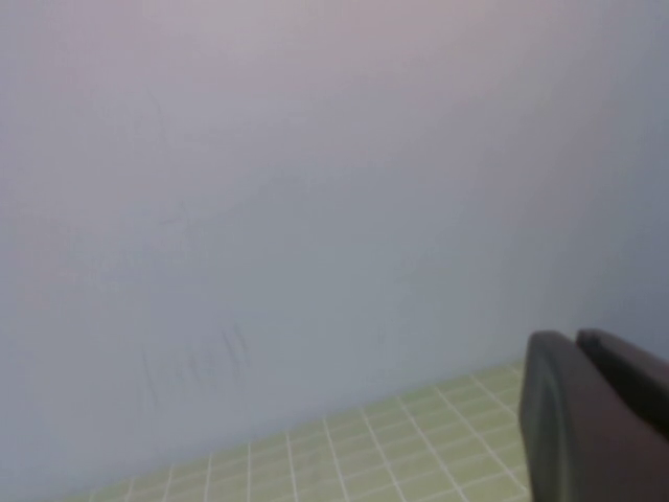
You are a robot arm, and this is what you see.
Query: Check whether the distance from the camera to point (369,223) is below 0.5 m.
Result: No.
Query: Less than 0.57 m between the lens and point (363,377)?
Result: No.
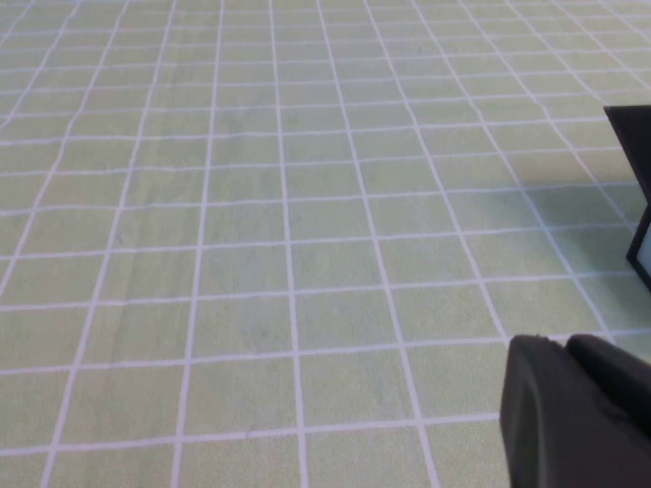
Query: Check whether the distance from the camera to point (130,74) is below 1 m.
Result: Yes.
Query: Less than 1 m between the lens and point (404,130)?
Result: Yes.
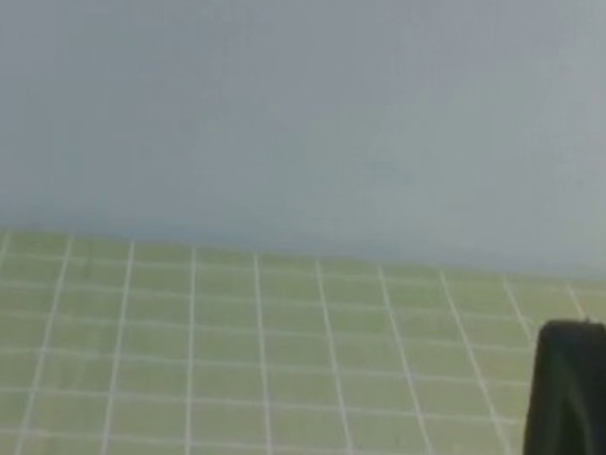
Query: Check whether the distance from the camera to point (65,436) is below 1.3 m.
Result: Yes.
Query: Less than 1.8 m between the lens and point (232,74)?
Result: Yes.
